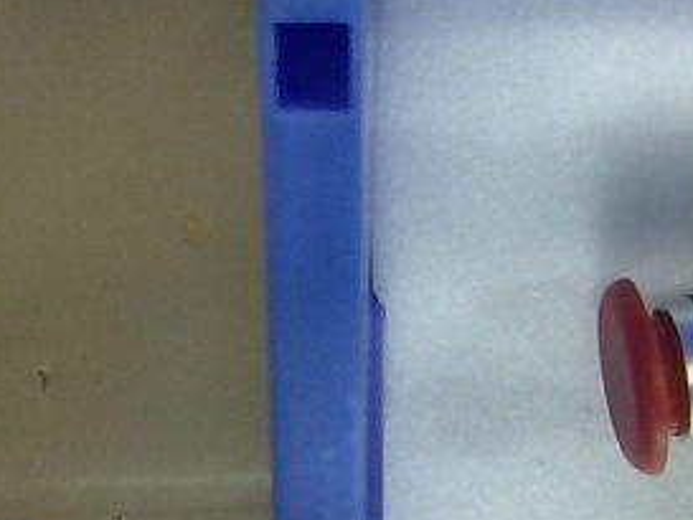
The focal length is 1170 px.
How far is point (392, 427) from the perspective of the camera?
0.272m

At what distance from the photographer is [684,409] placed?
0.745ft

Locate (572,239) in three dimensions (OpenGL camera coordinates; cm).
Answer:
(4.8, 0.4, -25.4)

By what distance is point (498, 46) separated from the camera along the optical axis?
9.44 inches

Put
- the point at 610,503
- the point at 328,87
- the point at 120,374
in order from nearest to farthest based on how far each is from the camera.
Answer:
the point at 328,87, the point at 610,503, the point at 120,374

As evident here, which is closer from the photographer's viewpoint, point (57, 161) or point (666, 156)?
point (666, 156)

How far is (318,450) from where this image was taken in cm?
14.8

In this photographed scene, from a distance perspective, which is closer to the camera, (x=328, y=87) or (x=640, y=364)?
(x=328, y=87)

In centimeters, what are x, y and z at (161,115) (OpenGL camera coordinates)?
(-4.4, 3.4, -27.3)

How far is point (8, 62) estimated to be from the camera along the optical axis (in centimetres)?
27.0

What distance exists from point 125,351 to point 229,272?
0.115 ft

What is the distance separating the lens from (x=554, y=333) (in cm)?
26.2

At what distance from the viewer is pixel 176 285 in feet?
0.950

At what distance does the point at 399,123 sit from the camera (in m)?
0.246

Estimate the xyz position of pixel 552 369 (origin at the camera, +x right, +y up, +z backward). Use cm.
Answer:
(4.5, -2.4, -26.5)

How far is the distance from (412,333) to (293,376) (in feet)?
0.397

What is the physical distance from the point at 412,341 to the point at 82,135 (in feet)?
0.301

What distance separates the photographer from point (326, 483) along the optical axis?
0.150m

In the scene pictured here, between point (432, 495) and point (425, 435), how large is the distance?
1.6 centimetres

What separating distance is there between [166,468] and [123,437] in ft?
0.046

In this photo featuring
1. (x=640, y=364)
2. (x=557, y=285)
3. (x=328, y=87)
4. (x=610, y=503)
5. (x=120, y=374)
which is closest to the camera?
(x=328, y=87)

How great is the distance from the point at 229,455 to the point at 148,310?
4.5 cm

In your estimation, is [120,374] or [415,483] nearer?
[415,483]
